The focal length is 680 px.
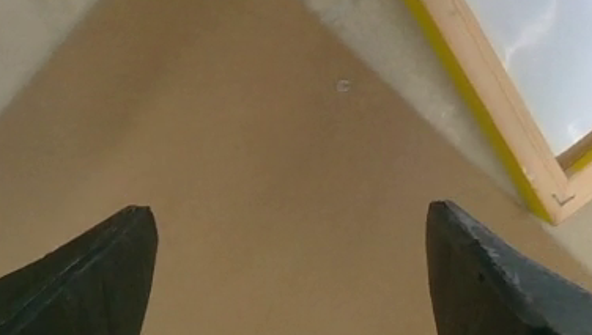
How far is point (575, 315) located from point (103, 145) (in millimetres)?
203

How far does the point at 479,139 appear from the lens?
0.28 metres

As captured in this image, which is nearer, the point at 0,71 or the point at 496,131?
the point at 0,71

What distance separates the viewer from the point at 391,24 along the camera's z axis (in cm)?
26.6

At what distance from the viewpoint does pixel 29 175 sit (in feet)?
0.83

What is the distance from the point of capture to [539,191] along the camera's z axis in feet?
0.90

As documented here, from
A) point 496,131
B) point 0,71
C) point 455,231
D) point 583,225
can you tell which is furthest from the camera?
point 583,225

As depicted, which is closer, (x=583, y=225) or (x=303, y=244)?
(x=303, y=244)

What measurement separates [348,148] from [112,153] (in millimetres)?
91

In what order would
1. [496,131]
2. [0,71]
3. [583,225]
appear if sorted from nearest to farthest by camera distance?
[0,71] → [496,131] → [583,225]

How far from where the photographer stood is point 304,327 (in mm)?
287

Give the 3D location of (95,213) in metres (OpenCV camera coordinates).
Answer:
(-0.075, 0.017, 0.261)

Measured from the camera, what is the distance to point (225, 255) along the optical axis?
0.898 ft

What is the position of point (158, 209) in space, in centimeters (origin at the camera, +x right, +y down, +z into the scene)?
(-5.2, 1.6, 26.5)

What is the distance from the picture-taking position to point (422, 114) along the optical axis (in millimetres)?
277

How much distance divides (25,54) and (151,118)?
0.164 feet

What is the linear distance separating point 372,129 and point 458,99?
39mm

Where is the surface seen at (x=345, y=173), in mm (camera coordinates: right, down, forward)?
(20, 2, 275)

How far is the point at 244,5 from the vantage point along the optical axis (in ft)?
0.83

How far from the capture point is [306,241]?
0.28 m

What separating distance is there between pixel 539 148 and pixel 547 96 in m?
0.03

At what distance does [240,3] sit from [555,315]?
7.55 inches

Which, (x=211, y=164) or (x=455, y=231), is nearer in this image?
(x=455, y=231)
